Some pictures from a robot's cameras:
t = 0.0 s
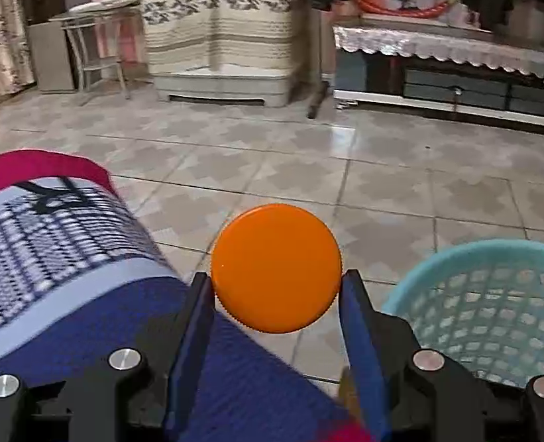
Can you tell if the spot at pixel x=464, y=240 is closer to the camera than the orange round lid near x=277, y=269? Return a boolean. False
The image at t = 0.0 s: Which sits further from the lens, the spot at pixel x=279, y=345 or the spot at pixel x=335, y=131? The spot at pixel x=335, y=131
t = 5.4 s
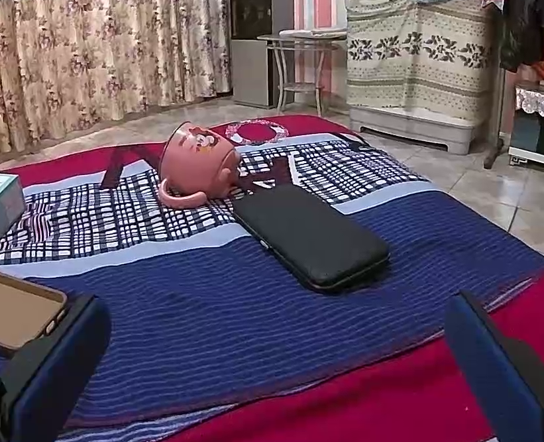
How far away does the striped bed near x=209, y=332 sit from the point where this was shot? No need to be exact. 0.3m
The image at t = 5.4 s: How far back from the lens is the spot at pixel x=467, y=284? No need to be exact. 0.3m
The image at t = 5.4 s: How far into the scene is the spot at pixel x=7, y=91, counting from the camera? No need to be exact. 1.9m
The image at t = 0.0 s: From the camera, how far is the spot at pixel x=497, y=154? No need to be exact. 1.5m
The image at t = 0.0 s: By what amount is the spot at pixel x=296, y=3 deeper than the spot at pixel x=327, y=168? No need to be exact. 0.3m
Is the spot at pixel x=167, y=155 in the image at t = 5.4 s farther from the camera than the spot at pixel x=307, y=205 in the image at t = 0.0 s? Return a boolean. False
